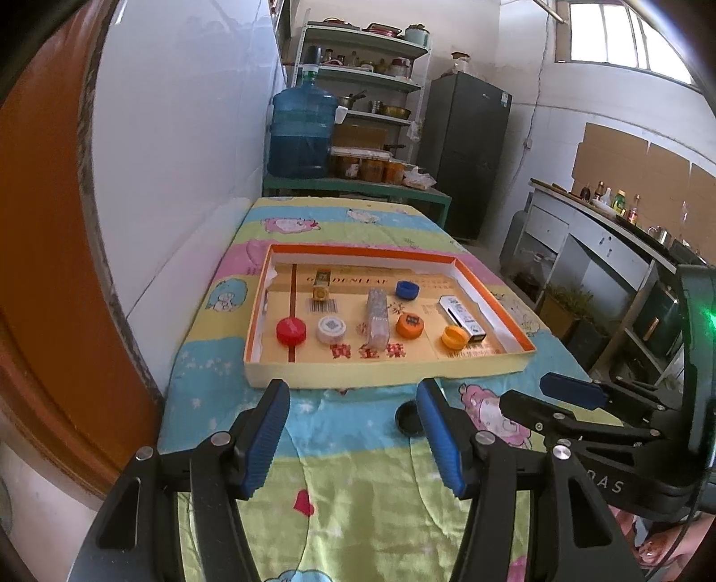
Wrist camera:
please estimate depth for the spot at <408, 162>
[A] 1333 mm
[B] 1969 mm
[B] 1969 mm
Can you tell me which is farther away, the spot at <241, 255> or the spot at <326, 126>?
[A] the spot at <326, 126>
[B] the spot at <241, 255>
[A] the spot at <326, 126>
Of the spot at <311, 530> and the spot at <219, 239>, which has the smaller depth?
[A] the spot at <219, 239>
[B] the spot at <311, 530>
[B] the spot at <311, 530>
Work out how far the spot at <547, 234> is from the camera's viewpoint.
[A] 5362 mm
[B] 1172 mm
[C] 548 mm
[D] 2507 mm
[B] 1172 mm
